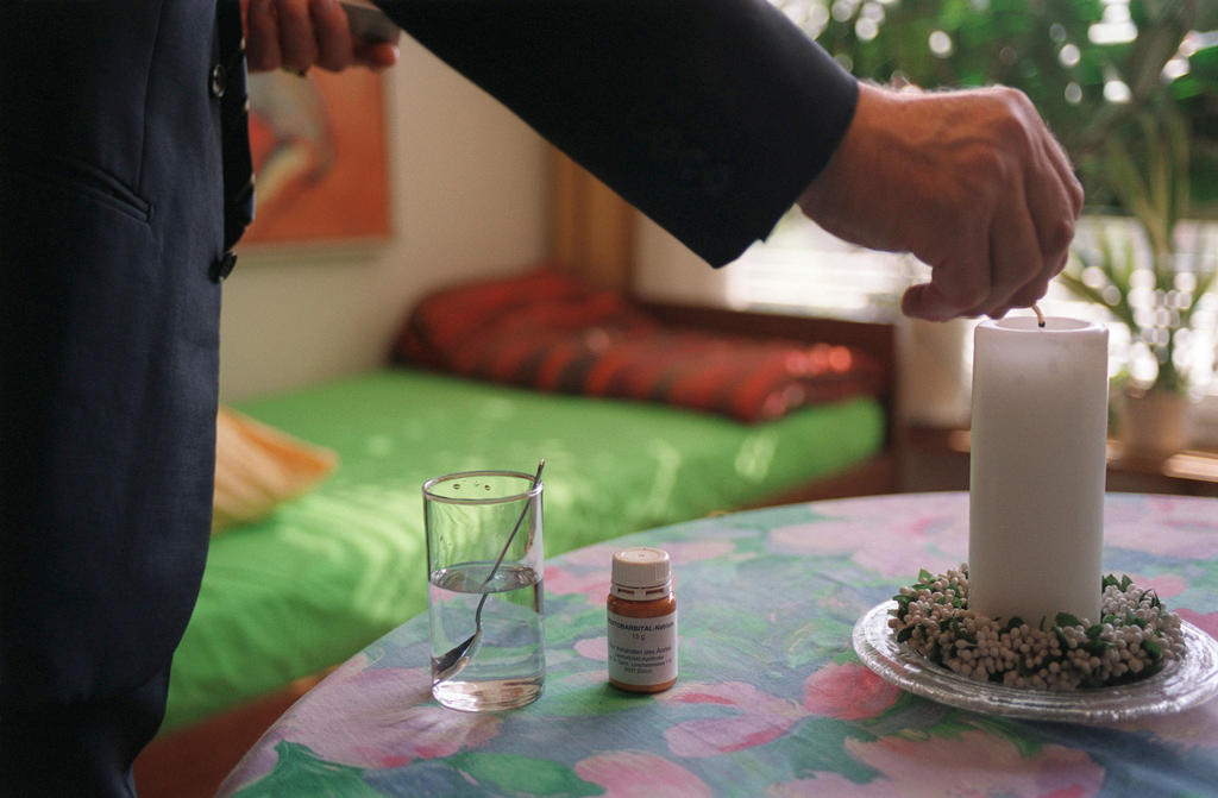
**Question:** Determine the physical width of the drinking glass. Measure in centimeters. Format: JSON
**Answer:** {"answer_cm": 6.6}

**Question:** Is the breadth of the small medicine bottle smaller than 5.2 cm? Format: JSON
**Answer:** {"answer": true}

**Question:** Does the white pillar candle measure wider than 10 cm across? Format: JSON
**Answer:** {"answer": false}

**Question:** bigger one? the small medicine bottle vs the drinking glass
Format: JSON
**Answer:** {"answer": "drinking glass"}

